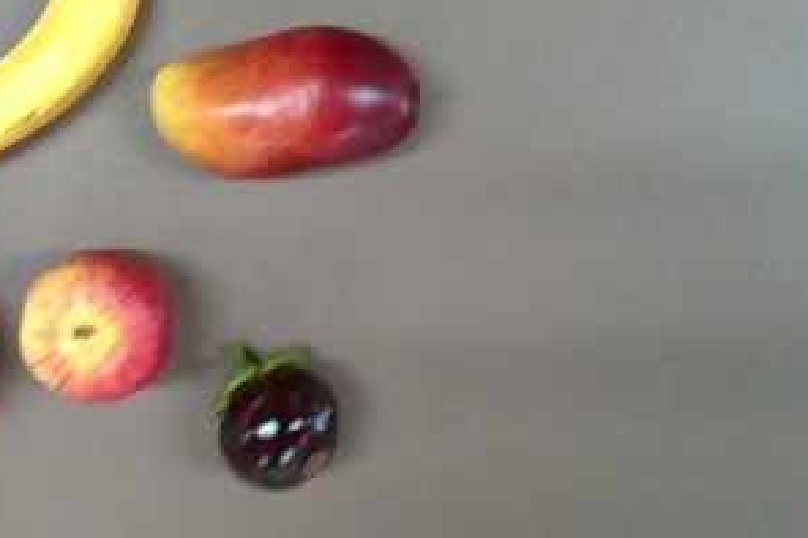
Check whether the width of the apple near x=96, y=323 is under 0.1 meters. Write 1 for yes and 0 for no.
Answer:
1
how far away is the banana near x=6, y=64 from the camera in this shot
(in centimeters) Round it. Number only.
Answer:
50
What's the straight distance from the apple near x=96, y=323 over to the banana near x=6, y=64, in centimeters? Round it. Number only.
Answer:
13
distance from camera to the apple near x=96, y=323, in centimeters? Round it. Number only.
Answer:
48
